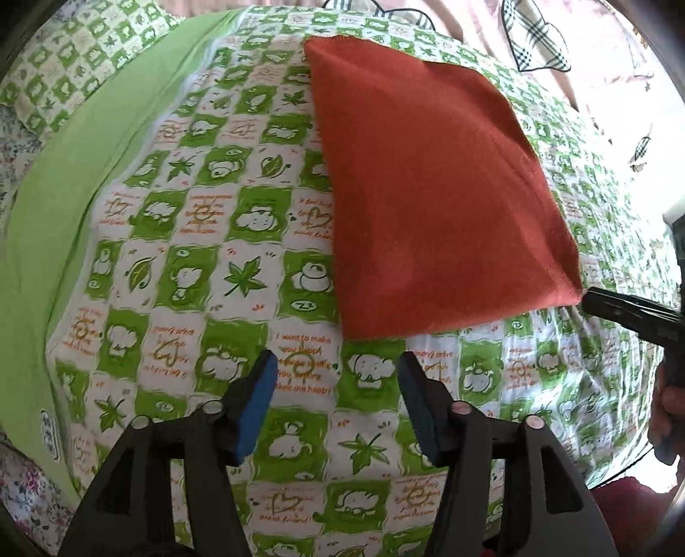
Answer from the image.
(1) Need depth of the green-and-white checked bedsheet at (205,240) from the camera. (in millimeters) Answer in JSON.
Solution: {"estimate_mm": 156}
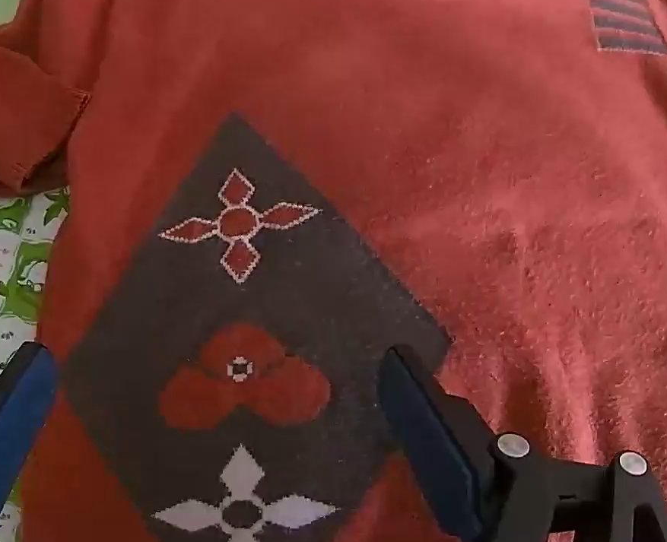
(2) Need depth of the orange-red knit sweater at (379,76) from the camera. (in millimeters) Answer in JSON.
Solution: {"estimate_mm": 239}
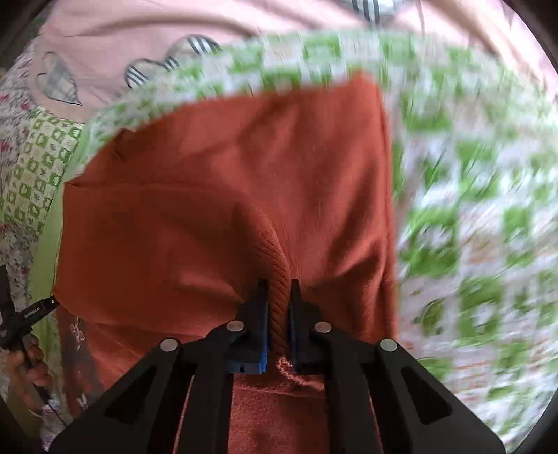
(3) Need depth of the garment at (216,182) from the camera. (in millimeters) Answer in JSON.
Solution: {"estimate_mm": 133}
